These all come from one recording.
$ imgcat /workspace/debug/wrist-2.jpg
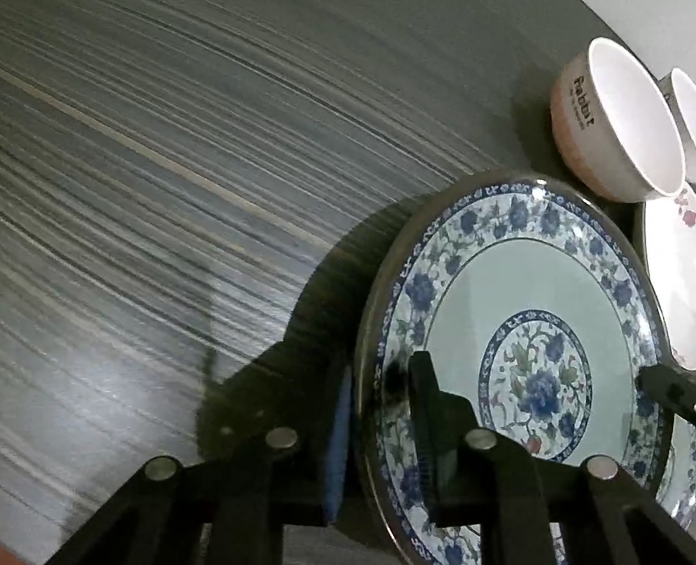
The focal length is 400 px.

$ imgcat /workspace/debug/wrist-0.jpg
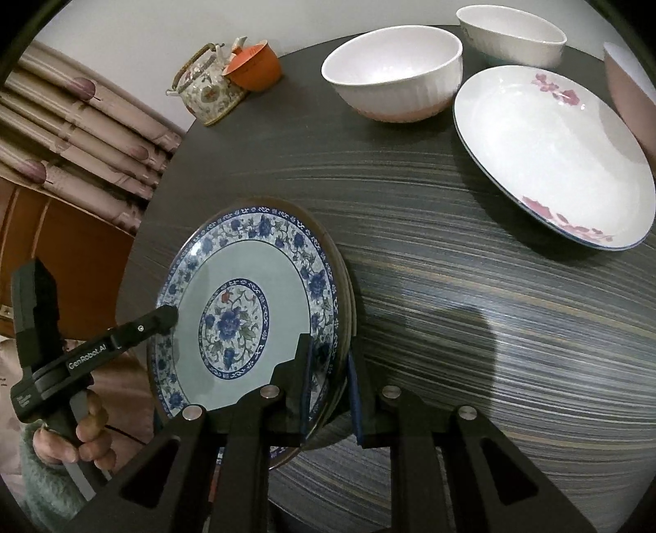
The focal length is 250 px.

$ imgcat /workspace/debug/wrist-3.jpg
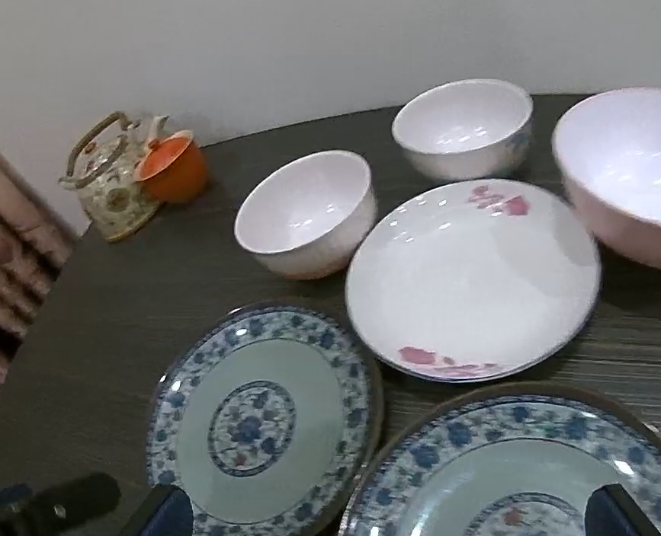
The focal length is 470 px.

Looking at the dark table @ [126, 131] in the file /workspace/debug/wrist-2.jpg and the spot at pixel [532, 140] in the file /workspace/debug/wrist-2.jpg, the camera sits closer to the dark table @ [126, 131] in the file /workspace/debug/wrist-2.jpg.
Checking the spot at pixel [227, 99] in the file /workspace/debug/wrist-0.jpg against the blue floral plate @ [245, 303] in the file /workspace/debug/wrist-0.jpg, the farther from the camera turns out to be the spot at pixel [227, 99] in the file /workspace/debug/wrist-0.jpg.
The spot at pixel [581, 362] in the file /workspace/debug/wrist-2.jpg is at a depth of 18.1cm.
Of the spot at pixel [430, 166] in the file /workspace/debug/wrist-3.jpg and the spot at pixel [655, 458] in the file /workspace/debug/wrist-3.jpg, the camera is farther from the spot at pixel [430, 166] in the file /workspace/debug/wrist-3.jpg.
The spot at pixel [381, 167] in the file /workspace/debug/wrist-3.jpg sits 47.7cm from the camera.
